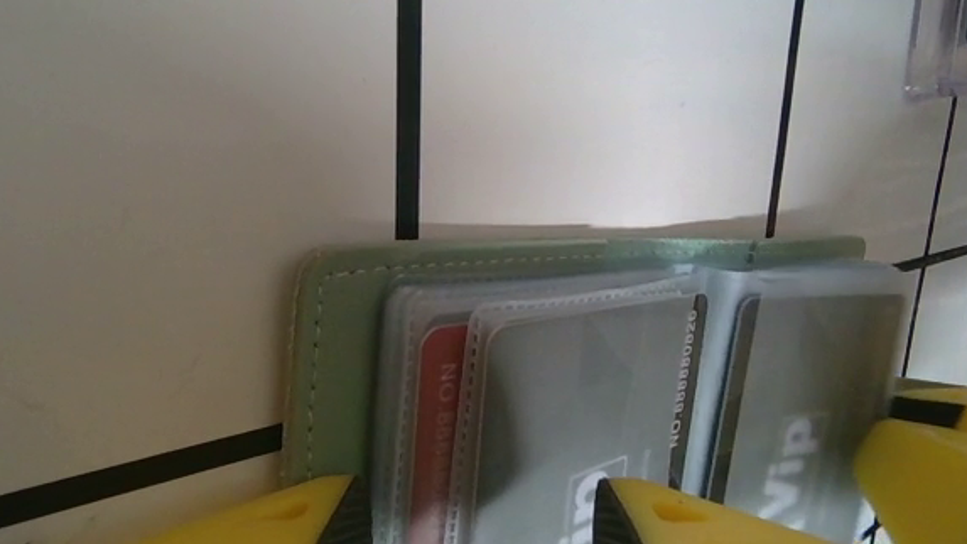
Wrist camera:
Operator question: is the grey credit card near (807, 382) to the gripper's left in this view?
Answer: No.
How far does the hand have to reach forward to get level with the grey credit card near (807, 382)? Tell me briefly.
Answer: Approx. 50 millimeters.
